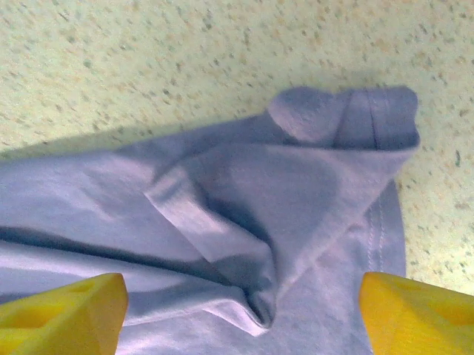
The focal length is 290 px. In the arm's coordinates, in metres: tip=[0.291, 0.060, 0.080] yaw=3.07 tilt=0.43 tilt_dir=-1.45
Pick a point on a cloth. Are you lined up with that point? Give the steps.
Cloth: pixel (242, 228)
Going straight down, the gripper lands at: (251, 243)
Gap right in the image ≈ -0.005 m
Gap up in the image ≈ 0.008 m
Image right, in the arm's axes = (cos(yaw), sin(yaw)) = (cos(3.07), sin(3.07)) = (-0.997, 0.072)
Image up, in the arm's axes = (-sin(yaw), cos(yaw)) = (-0.072, -0.997)
Move = gap right × image right + gap up × image up = -0.005 × (-0.997, 0.072) + 0.008 × (-0.072, -0.997) = (0.004, -0.008) m
New position = tip + move = (0.291, 0.060) + (0.004, -0.008) = (0.295, 0.052) m
Length of the move = √(0.004² + (-0.008)²) = 0.009 m
Lined up (within 0.02 m)? 0.009 < 0.02, so yes
